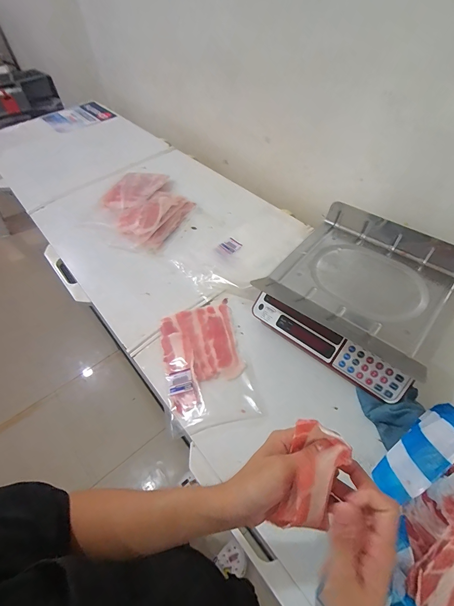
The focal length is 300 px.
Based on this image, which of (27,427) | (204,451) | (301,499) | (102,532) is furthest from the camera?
(27,427)

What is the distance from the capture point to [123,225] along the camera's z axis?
0.952 m

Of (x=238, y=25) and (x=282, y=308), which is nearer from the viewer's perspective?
(x=282, y=308)

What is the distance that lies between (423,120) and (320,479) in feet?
2.305

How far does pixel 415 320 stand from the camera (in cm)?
57.6

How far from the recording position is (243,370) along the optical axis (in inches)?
25.63

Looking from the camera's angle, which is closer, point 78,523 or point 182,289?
point 78,523

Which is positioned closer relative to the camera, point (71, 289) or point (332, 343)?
point (332, 343)

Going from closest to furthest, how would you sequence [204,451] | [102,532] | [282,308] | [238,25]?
[102,532] → [204,451] → [282,308] → [238,25]

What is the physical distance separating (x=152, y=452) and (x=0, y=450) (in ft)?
2.552

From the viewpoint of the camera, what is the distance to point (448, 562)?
34.1cm

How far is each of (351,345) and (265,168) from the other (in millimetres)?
805

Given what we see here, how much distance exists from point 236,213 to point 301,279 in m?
0.447

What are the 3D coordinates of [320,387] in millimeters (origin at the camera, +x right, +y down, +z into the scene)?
(201, 182, 637)

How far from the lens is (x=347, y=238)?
728mm

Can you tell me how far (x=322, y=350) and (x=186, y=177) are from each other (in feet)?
2.949

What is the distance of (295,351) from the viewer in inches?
27.78

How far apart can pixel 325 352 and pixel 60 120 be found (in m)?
1.756

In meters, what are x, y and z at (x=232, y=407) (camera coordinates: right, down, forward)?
(0.011, 0.212, 0.599)

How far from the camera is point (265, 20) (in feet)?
3.085

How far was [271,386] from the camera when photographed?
62.5 centimetres

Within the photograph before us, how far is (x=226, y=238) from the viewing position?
935mm

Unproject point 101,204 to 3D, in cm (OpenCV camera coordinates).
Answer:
(-42.8, -33.6, 100.7)
